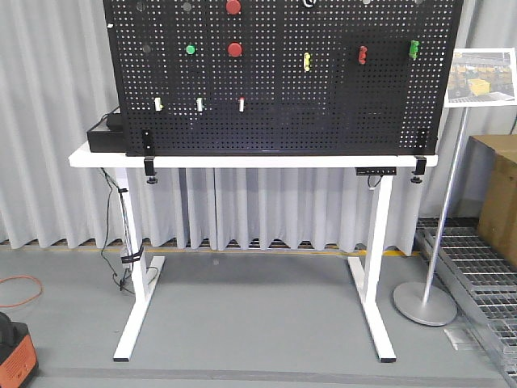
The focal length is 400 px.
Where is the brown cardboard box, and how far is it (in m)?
(492, 175), 1.846 m
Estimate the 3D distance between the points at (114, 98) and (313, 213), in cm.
117.0
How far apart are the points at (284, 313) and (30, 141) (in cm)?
155.0
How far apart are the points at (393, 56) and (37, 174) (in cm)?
183.8
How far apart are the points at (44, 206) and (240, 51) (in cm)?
162.0
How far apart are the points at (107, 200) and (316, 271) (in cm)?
121.2
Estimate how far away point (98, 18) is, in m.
1.786
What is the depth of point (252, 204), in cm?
216.7
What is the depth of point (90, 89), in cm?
196.8
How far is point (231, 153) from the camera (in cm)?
128.6
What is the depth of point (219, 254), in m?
2.196
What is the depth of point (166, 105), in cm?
121.6
